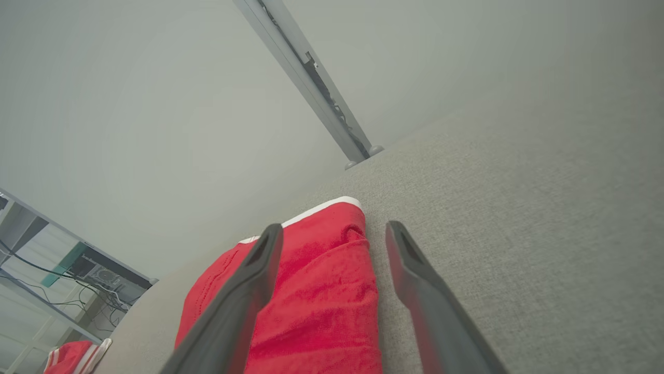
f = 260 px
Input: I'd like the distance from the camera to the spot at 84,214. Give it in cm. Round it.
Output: 83cm
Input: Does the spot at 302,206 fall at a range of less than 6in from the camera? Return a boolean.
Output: false
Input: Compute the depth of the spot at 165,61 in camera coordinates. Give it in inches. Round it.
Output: 22in
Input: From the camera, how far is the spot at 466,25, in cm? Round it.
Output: 50cm
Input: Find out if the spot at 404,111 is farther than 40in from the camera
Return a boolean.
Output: false
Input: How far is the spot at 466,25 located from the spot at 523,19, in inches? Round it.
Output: 4in
